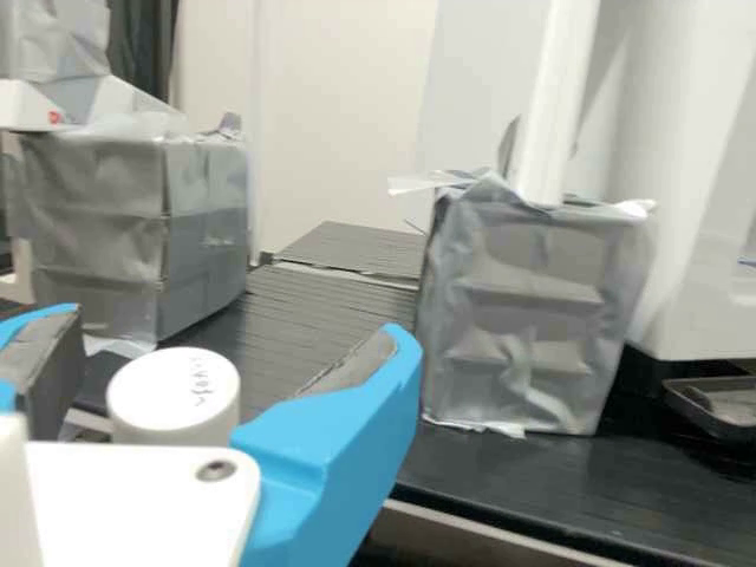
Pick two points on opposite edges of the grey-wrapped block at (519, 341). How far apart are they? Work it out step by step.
True size ≈ 10.9 cm
Edges: (500, 430), (547, 211)
Size in the image = √((547 - 500)² + (430 - 211)²) = 224 px
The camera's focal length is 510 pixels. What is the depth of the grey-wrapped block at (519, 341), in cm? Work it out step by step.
Depth = focal length × true size / size in the image = 510 × 10.9 / 224 = 24.8 cm
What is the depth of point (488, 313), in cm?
24.0
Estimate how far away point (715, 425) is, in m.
0.23
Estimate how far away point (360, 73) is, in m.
1.02
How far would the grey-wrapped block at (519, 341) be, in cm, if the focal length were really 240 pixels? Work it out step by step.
Depth = focal length × true size / size in the image = 240 × 10.9 / 224 = 11.7 cm
